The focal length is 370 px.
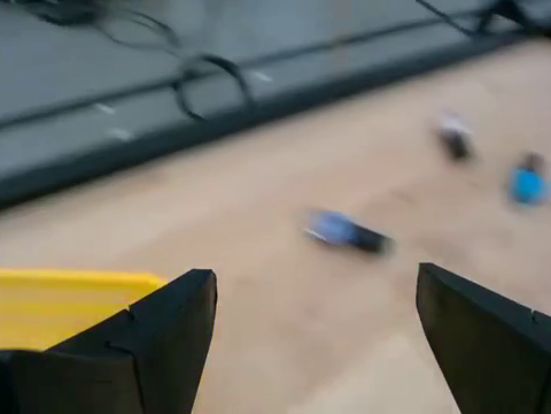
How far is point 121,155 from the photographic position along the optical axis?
0.284 metres

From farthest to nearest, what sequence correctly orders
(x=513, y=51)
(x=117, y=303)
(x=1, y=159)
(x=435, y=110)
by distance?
(x=1, y=159) > (x=513, y=51) > (x=435, y=110) > (x=117, y=303)

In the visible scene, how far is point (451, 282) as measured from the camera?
0.294 ft

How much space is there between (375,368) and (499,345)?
0.180m

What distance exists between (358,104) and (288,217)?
0.169m

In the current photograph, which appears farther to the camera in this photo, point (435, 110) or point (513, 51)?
point (513, 51)

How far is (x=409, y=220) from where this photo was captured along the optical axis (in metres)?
0.307

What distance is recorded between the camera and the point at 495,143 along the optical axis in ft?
1.258

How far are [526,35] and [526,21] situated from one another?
1.9cm

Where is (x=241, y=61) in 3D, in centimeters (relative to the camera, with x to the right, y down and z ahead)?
(-16.8, -72.1, 185.3)

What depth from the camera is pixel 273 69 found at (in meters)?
1.856

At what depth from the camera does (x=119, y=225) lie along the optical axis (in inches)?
10.45

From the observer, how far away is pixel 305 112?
36.7 cm

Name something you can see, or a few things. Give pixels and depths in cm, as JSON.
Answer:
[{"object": "blue bottle", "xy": [347, 231], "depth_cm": 27.8}]

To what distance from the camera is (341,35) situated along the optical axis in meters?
2.155

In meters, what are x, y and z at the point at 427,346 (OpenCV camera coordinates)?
(0.102, 0.093, 0.245)

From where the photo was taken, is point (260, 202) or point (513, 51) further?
point (513, 51)

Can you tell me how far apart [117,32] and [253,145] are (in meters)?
1.880
